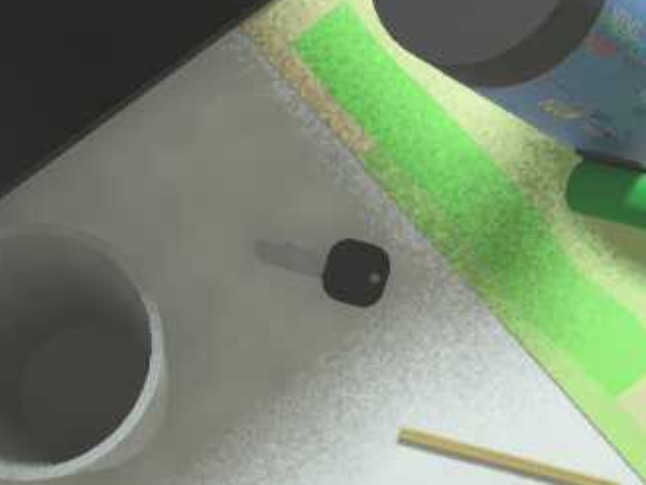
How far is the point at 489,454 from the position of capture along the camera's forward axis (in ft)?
1.895

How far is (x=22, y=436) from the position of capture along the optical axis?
0.572 meters

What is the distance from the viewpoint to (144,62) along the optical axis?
23.83 inches

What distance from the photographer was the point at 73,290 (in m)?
0.559

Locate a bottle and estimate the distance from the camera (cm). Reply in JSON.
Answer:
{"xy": [566, 16], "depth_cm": 33.4}

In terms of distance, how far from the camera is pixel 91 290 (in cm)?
55.6

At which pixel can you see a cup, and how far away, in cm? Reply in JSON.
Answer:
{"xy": [36, 355], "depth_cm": 59.2}

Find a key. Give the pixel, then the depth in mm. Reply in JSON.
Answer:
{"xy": [335, 269], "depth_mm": 593}

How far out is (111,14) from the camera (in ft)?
2.000
